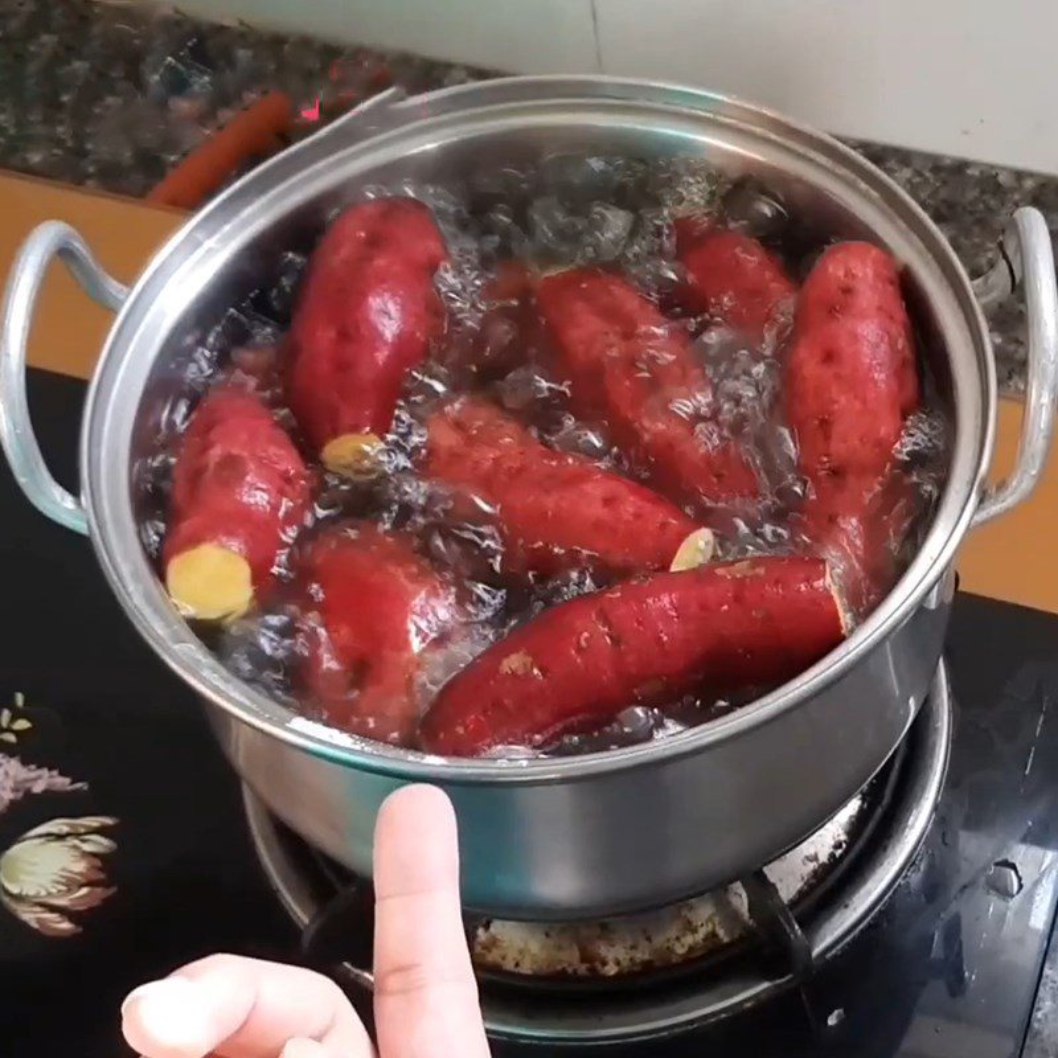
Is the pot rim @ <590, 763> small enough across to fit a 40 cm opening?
yes

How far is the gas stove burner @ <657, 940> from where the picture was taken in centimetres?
76.0

